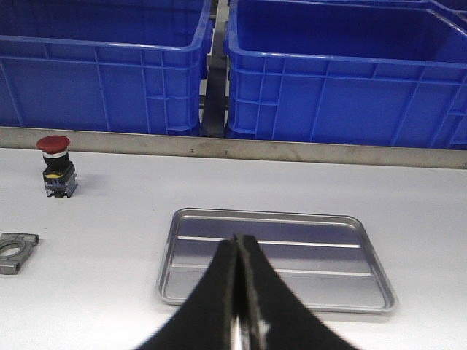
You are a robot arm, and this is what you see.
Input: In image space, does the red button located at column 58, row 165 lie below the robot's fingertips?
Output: No.
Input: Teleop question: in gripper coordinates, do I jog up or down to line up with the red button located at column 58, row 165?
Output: Down.
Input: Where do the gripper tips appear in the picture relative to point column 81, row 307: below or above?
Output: Above.
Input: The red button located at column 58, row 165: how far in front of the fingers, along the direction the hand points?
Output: ~33.3 cm.
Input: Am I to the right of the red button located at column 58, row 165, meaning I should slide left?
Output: Yes.
